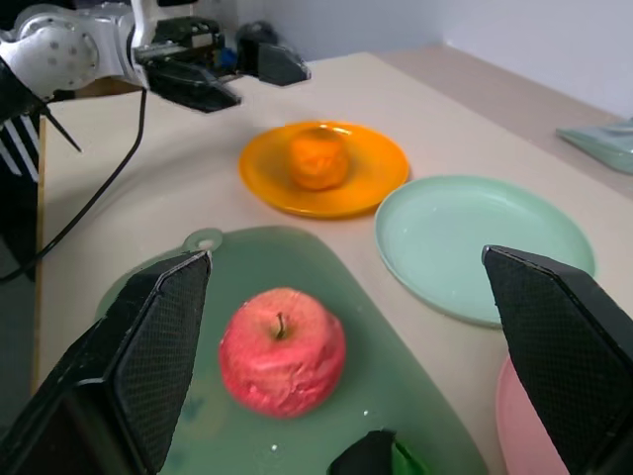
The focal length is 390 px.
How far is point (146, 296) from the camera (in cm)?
6.9
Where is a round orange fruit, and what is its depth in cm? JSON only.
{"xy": [318, 157], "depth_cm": 41.2}
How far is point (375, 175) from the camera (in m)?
0.461
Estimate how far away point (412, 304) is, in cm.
32.8
